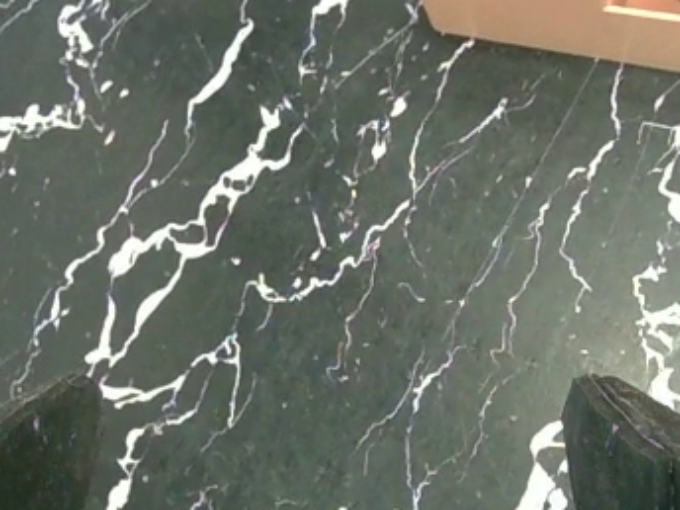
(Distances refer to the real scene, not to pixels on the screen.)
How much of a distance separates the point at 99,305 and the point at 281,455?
0.118 meters

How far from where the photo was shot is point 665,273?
1.111 ft

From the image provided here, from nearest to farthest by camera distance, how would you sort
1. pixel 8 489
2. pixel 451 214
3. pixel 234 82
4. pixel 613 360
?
pixel 8 489 → pixel 613 360 → pixel 451 214 → pixel 234 82

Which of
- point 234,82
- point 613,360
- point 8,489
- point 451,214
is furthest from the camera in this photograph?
point 234,82

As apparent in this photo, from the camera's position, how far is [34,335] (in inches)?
16.50

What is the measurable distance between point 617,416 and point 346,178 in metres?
0.280

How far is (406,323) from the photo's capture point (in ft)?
1.200

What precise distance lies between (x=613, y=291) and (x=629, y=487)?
0.242m

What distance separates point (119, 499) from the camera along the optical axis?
1.262 feet

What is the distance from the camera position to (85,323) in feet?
1.352

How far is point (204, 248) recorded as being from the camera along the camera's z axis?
1.324ft

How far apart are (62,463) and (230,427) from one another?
250mm

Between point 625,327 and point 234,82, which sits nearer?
point 625,327

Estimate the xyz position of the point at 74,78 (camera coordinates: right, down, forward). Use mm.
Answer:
(-136, -91, 450)

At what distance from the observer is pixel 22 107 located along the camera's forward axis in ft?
1.493

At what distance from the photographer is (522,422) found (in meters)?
0.341

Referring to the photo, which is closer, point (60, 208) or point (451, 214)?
point (451, 214)

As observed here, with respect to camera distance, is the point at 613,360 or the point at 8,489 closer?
the point at 8,489

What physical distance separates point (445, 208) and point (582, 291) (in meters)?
0.069

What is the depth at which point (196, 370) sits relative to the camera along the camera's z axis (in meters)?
0.389

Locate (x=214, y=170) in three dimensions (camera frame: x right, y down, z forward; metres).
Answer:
(-0.059, -0.039, 0.412)

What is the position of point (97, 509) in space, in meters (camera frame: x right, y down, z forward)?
(-0.109, 0.115, 0.387)

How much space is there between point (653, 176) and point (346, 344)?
0.146 metres
